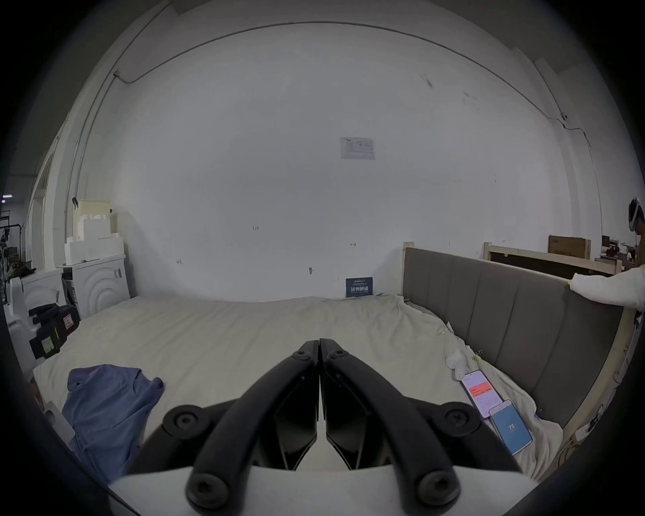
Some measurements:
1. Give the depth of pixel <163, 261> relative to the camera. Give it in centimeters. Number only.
114.3
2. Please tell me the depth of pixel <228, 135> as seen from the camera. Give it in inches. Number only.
41.4
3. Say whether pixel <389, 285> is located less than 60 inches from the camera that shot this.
yes
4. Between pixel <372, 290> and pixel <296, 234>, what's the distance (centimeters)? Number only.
60.2
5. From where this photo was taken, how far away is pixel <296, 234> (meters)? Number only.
1.162
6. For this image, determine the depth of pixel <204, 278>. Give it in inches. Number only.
46.0
